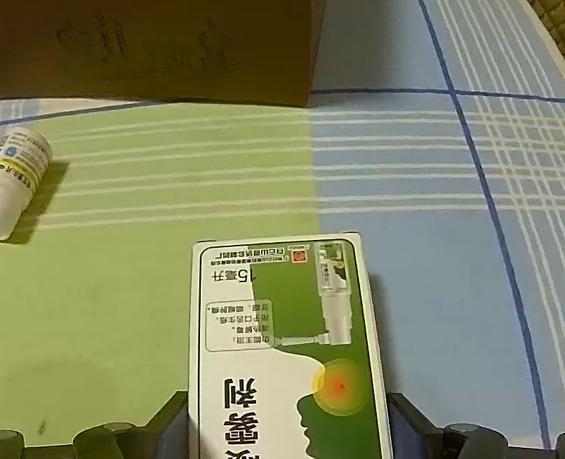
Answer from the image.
Could you estimate how much farther the point at (453, 10) is from the camera than the point at (376, 198)?
Options: 83 mm | 360 mm | 173 mm
Answer: 83 mm
Report the depth value at the point at (333, 102).
Options: 65 mm | 500 mm | 129 mm | 254 mm
Answer: 254 mm
Judging from the image, how far is the point at (262, 316) from the point at (333, 102)?
Options: 23 mm | 79 mm | 147 mm | 43 mm
Answer: 147 mm
How far from the camera would you say the point at (218, 208) is?
Options: 219 mm | 409 mm | 63 mm | 117 mm
Answer: 219 mm
Please report the distance between the lens and the point at (262, 316).
Options: 83 mm | 139 mm
Answer: 139 mm
Give me the depth of the point at (345, 94).
Options: 70 mm | 491 mm | 257 mm | 134 mm
Answer: 257 mm
So how far away from us is the point at (33, 429) in this picture?
Options: 166 mm | 102 mm
Answer: 166 mm
